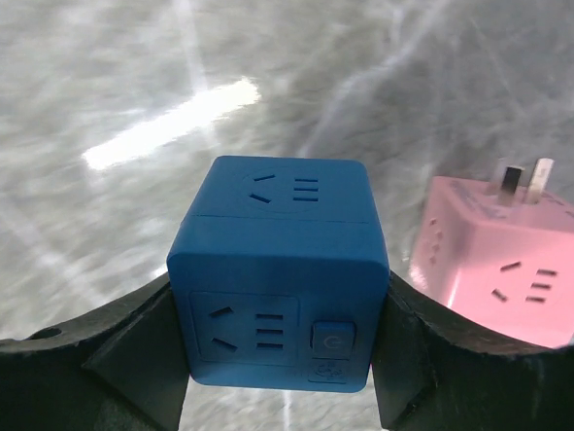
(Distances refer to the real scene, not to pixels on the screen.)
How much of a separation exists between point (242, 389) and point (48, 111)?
0.214 meters

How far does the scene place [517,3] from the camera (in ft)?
0.535

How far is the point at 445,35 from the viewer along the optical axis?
6.74 inches

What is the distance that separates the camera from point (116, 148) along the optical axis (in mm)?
212

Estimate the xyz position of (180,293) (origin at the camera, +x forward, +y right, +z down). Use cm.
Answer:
(10.7, -3.0, 2.2)

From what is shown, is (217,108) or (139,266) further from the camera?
(139,266)

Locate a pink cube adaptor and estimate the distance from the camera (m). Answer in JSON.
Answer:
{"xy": [501, 265], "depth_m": 0.146}

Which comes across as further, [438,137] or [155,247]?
[155,247]

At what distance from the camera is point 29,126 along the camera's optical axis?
213mm

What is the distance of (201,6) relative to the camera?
7.06 inches

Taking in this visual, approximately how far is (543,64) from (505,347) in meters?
0.162

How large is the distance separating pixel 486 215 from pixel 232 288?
0.346 ft

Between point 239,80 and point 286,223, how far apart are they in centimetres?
10.9

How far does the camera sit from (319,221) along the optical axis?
0.110 m

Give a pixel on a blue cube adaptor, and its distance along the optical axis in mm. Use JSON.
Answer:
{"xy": [278, 270], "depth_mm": 100}

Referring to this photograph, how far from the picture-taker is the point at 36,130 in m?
0.214

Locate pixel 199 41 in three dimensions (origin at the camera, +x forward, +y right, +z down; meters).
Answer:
(0.185, -0.042, -0.084)

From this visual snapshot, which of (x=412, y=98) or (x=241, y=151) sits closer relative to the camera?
(x=412, y=98)

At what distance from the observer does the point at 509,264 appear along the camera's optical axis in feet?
0.477
